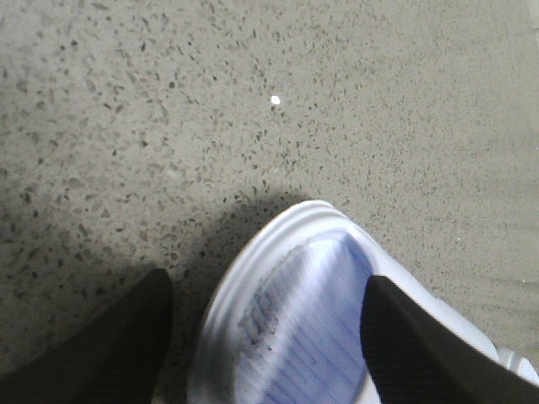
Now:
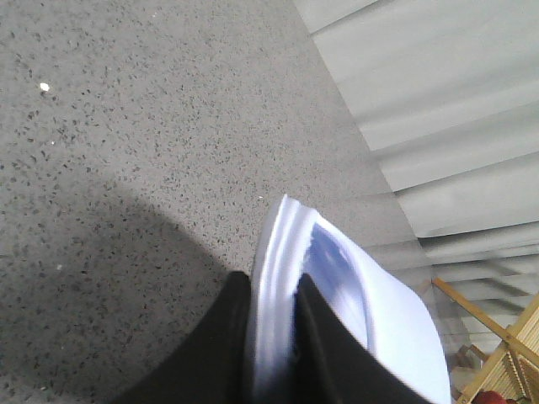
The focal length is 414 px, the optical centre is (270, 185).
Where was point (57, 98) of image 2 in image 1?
[285, 115]
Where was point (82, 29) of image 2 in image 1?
[319, 27]
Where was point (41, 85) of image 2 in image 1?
[273, 98]
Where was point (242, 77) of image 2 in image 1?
[462, 85]
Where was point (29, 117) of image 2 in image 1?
[257, 138]
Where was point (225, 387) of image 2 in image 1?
on the gripper
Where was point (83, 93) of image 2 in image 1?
[310, 107]
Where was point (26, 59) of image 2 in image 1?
[263, 65]
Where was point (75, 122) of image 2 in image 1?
[298, 144]
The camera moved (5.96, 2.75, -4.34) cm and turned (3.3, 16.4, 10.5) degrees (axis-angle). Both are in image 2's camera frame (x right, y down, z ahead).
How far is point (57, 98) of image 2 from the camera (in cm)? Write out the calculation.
Match in image 1: (285, 115)
Lens distortion: small
Without the rotation = (285, 115) rotated by (-3.3, -16.4, -10.5) degrees = (154, 147)
Shift in x = 154 − 57 = 97 px
Pixels from centre = 154 − 270 = -116 px
Depth = (focal length × move right − pixels from centre × move ahead) ÷ shift = (414 × 5.96 − (-116) × (-4.34)) ÷ 97 = (2467.44 − 503.44) ÷ 97 = 1964 ÷ 97 = 20.2 cm
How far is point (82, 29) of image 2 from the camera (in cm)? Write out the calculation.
Match in image 1: (319, 27)
Lens distortion: small
Without the rotation = (319, 27) rotated by (-3.3, -16.4, -10.5) degrees = (173, 56)
Shift in x = 173 − 82 = 91 px
Pixels from centre = 173 − 270 = -97 px
Depth = (focal length × move right − pixels from centre × move ahead) ÷ shift = (414 × 5.96 − (-97) × (-4.34)) ÷ 91 = (2467.44 − 420.98) ÷ 91 = 2046.46 ÷ 91 = 22.5 cm
